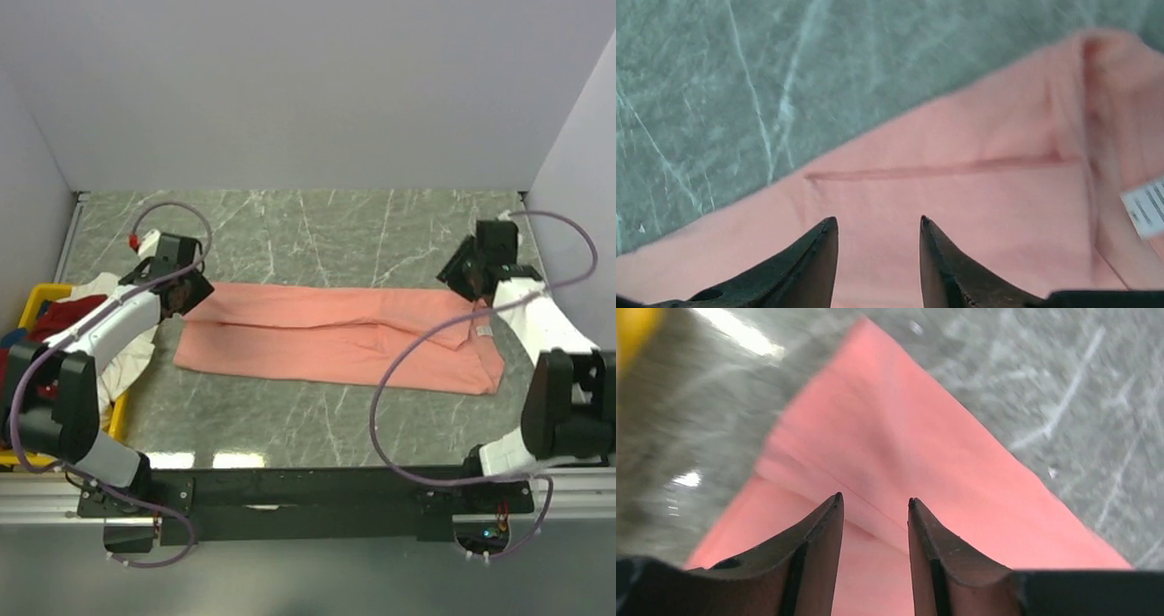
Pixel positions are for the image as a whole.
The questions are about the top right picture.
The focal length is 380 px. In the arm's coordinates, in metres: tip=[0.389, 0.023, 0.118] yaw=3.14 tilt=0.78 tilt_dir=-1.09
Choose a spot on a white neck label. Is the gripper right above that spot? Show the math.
White neck label: pixel (1158, 200)
Where the gripper would land: (953, 180)
Offset right in the image ≈ 0.110 m
Offset up in the image ≈ 0.000 m
Image right, in the arm's axes = (cos(yaw), sin(yaw)) = (cos(3.14), sin(3.14)) = (-1.000, 0.002)
Image up, in the arm's axes = (-sin(yaw), cos(yaw)) = (-0.002, -1.000)
Move = offset right × image right + offset up × image up = 0.110 × (-1.000, 0.002) + 0.000 × (-0.002, -1.000) = (-0.110, 0.000) m
New position = tip + move = (0.389, 0.023) + (-0.110, 0.000) = (0.279, 0.023) m
Length of the move = √((-0.110)² + 0.000²) = 0.110 m
Lined up (within 0.02 m)? 0.110 ≥ 0.02, so no
